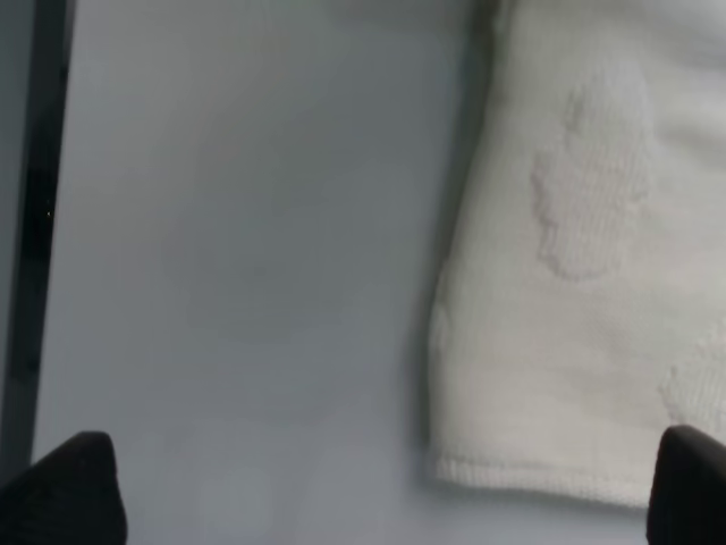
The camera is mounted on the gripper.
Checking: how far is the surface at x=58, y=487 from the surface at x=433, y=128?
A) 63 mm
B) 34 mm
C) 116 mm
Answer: C
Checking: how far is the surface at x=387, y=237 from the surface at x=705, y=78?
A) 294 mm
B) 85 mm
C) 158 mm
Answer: B
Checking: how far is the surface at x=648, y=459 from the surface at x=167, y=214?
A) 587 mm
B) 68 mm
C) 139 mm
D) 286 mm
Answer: C
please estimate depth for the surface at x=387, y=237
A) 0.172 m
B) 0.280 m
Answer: A
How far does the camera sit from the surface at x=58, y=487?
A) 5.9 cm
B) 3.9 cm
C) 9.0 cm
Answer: C
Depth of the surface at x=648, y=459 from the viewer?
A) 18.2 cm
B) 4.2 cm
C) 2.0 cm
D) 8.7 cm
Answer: A
